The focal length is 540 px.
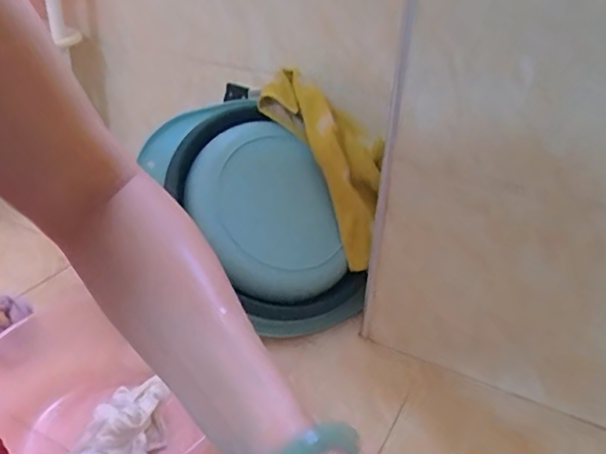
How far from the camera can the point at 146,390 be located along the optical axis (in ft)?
1.98

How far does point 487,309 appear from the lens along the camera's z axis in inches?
26.12

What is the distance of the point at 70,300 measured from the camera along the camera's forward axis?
0.81m

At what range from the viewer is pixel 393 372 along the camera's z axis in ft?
2.47

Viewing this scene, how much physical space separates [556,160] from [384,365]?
0.36 meters

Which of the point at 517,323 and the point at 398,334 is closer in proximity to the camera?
the point at 517,323

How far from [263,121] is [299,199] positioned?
131mm

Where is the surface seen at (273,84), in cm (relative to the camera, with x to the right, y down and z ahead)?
(-4.5, -21.8, 82.6)

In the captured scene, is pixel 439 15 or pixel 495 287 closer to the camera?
pixel 439 15

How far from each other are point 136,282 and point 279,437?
4.84 inches

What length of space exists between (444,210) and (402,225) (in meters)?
0.06

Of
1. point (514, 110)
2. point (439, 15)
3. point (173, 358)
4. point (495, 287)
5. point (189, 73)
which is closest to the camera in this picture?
point (173, 358)

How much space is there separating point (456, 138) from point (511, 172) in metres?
0.07

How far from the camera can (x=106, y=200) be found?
0.32 meters

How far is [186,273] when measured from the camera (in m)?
0.31

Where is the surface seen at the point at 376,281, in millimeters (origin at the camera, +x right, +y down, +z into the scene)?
(97, 72, 717)

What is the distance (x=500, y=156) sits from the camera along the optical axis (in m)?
0.58

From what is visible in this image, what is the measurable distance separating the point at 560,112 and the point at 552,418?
0.38 metres

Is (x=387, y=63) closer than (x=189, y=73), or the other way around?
(x=387, y=63)

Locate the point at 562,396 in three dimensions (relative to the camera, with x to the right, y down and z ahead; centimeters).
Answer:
(32.4, 21.2, 67.2)

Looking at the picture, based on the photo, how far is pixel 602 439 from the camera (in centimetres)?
65.4

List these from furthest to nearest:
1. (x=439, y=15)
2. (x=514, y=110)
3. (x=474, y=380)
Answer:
(x=474, y=380)
(x=514, y=110)
(x=439, y=15)

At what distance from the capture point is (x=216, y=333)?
0.28 m
